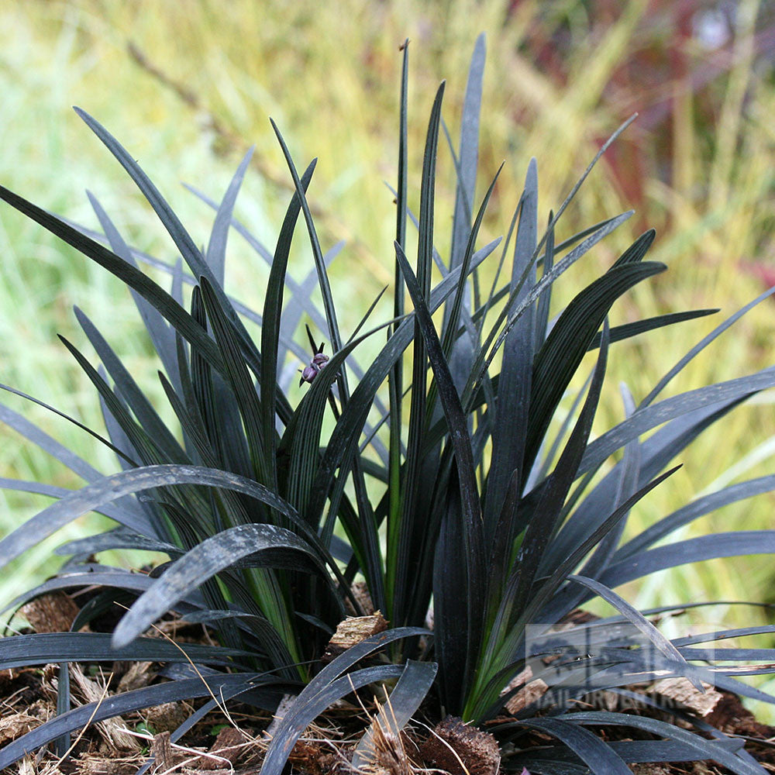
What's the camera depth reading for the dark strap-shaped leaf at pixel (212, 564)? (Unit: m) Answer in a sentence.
The estimated depth of the dark strap-shaped leaf at pixel (212, 564) from the camera is 0.240 meters.
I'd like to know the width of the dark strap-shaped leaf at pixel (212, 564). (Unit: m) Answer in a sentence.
The breadth of the dark strap-shaped leaf at pixel (212, 564) is about 0.007 meters.
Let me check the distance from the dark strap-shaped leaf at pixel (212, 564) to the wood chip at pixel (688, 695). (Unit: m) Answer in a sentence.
The real-world distance between the dark strap-shaped leaf at pixel (212, 564) and the wood chip at pixel (688, 695) is approximately 0.176 meters.
